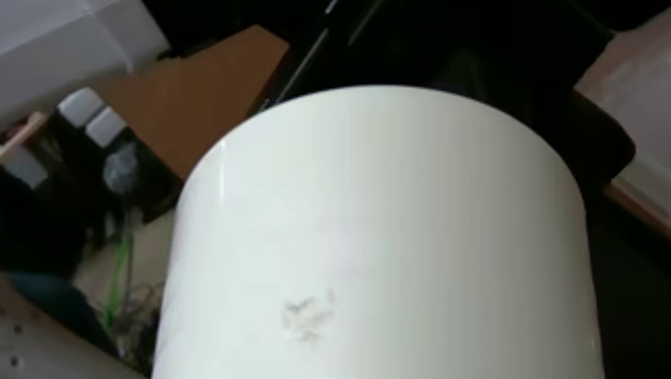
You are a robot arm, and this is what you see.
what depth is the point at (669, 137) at 61.0 centimeters
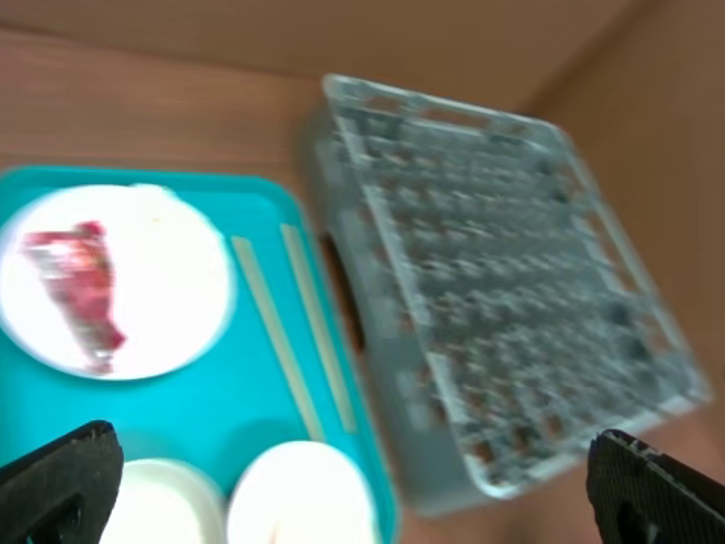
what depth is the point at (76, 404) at 37.5 centimeters
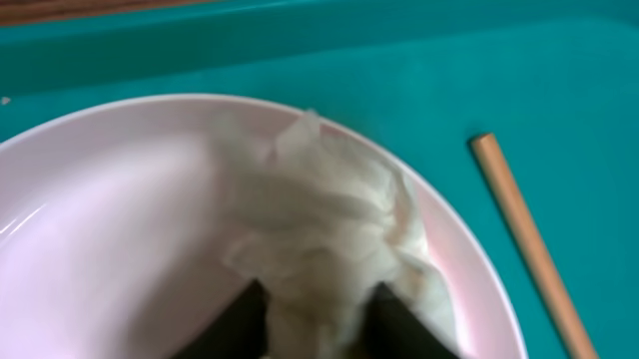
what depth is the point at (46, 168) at 9.4 centimeters
